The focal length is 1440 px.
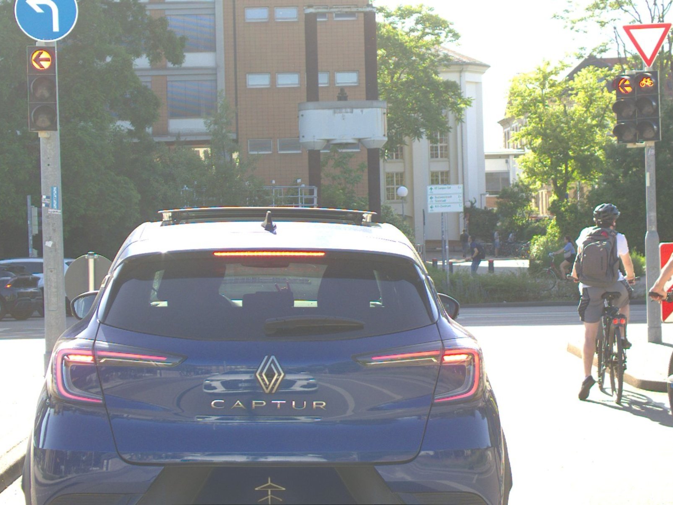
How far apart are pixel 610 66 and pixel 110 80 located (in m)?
29.5

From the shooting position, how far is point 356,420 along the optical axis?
487cm

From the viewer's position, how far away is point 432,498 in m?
4.87

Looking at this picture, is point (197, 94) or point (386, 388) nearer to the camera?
point (386, 388)

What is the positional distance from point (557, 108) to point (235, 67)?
58.2 feet

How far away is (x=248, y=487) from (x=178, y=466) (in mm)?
300

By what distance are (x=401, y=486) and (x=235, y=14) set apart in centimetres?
7588

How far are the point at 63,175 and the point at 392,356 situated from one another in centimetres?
4960

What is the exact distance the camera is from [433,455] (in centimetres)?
491

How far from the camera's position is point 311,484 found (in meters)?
4.79

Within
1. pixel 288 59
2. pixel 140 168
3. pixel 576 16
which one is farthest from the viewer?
pixel 288 59

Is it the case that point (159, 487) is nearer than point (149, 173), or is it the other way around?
point (159, 487)

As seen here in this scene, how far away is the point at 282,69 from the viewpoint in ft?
261

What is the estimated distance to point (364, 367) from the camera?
4924 millimetres

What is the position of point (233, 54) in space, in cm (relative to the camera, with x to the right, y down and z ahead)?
(-567, -1084, 7924)

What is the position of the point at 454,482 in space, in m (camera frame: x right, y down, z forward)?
(0.40, 0.77, 4.88)

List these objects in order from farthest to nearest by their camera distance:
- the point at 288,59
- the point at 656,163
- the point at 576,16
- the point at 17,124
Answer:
the point at 288,59
the point at 576,16
the point at 17,124
the point at 656,163

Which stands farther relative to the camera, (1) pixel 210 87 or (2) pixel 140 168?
(1) pixel 210 87

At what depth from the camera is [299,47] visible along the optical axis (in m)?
79.5

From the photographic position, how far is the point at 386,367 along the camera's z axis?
16.2 ft

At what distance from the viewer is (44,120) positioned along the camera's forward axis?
52807mm

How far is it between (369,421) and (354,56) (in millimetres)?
75451

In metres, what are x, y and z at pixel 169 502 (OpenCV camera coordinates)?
(-0.56, 0.84, 4.86)
